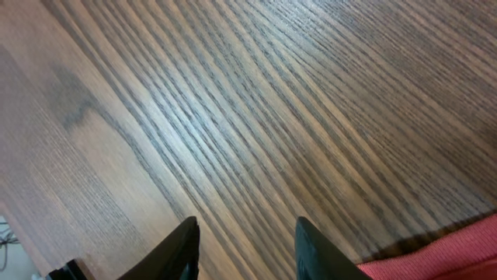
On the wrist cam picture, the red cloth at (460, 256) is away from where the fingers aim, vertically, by 15mm down.
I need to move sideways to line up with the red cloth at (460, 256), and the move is 88mm to the right.
